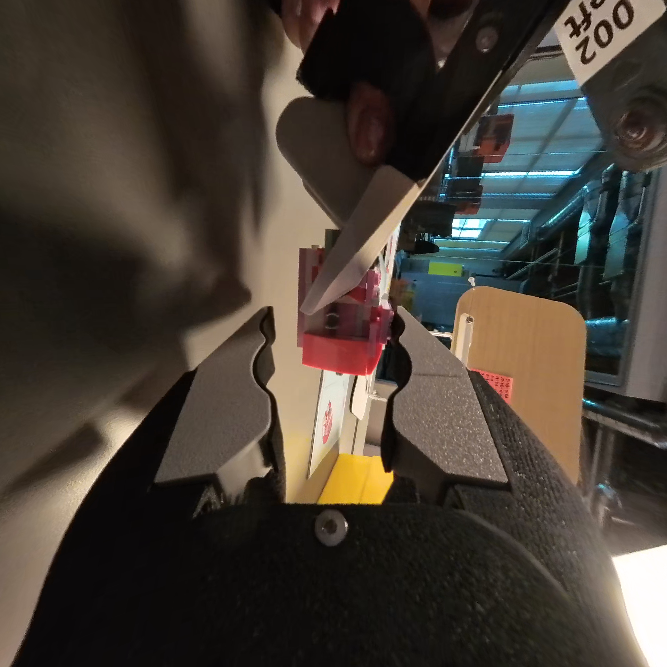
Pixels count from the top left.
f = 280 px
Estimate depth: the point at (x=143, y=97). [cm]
approximately 8.3cm
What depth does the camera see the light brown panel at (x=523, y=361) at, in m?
approximately 0.494m
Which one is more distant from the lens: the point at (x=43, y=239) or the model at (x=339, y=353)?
the model at (x=339, y=353)
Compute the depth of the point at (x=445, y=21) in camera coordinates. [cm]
approximately 10.7cm
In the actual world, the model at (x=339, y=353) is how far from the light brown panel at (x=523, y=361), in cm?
approximately 49.4cm
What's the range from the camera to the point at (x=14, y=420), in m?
approximately 0.067m
